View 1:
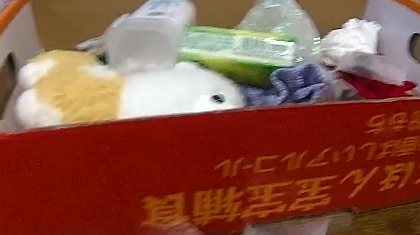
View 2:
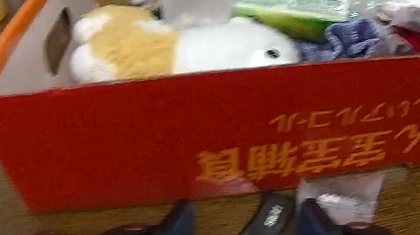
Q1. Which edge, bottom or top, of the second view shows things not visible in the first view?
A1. bottom

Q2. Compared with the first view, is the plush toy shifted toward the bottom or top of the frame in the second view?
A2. top

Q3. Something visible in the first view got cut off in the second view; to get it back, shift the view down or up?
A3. up

